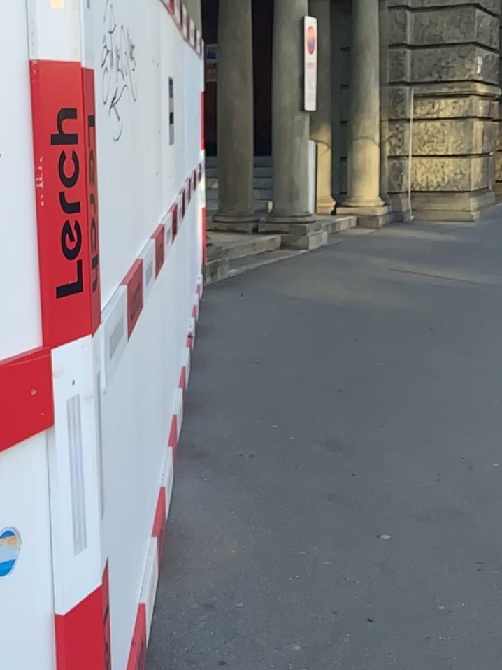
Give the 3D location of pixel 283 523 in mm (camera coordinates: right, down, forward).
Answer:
(116, 698, 4241)

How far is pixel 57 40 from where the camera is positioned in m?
1.99

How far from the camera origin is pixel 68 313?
2.03 meters

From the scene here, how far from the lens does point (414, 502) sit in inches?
177

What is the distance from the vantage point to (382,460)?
496 centimetres

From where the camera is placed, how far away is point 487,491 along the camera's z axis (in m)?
4.61

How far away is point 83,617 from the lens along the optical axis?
2.13 metres

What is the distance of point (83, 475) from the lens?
2096mm

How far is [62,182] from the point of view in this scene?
6.91 feet

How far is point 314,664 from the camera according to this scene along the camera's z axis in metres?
3.21
